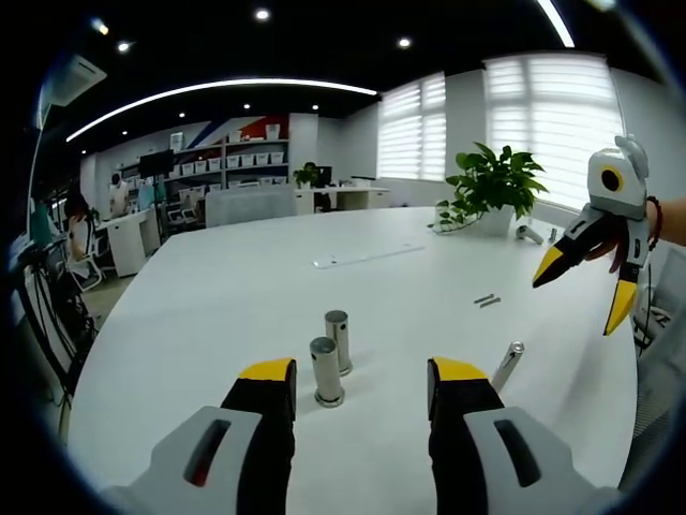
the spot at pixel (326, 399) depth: 0.165 metres
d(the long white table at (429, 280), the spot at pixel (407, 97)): 4.037 metres
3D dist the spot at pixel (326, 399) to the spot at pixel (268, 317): 0.156 metres
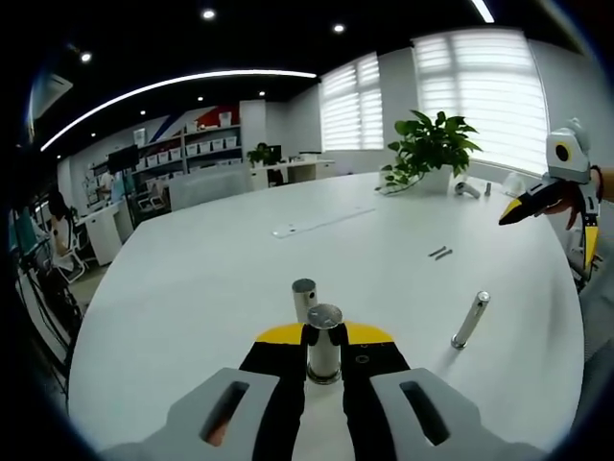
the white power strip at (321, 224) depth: 0.468 metres
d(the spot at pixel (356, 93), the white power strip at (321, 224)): 3.563 metres
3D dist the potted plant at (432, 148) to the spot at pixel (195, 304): 0.861 metres
